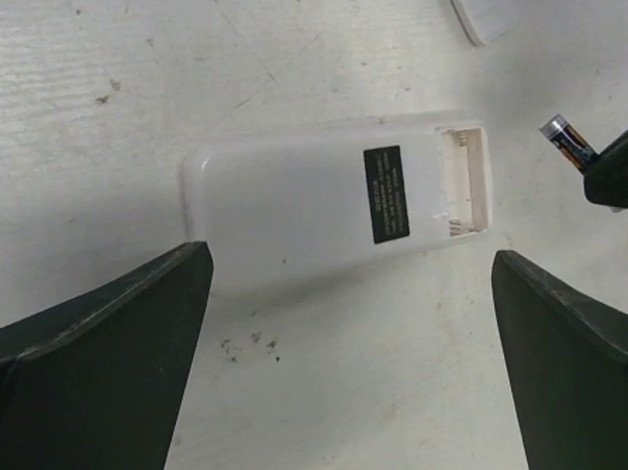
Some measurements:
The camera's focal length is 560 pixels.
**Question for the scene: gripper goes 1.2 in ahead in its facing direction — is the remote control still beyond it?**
Yes

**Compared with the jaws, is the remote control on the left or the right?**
Left

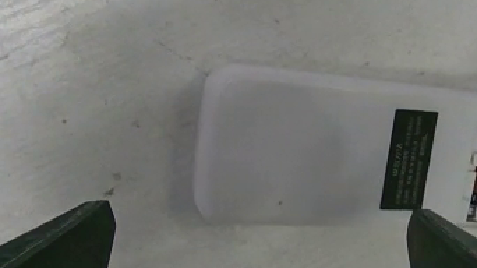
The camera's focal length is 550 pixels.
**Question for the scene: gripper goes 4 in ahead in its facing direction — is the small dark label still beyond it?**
No

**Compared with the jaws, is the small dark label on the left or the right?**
Right

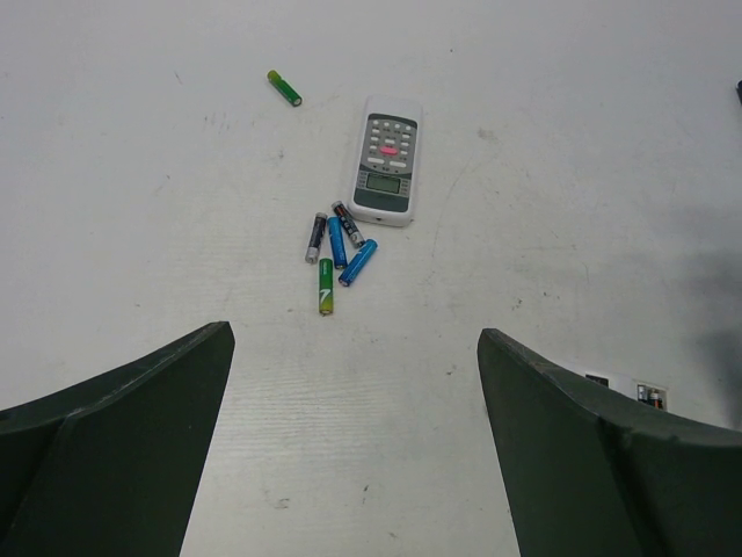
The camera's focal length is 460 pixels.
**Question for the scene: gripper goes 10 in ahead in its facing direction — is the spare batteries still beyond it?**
No

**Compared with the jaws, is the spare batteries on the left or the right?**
Left

